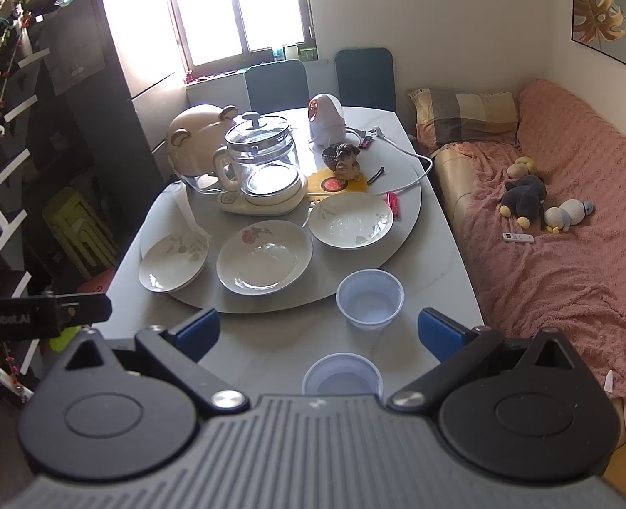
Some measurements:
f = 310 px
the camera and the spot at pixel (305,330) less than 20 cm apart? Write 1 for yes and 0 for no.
0

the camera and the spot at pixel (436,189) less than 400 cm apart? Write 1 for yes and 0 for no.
1

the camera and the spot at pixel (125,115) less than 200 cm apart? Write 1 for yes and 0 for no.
1

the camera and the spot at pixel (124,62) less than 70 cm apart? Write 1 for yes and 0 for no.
0

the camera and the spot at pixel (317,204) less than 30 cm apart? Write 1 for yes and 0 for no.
0

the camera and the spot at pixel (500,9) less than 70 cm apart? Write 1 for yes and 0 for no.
0

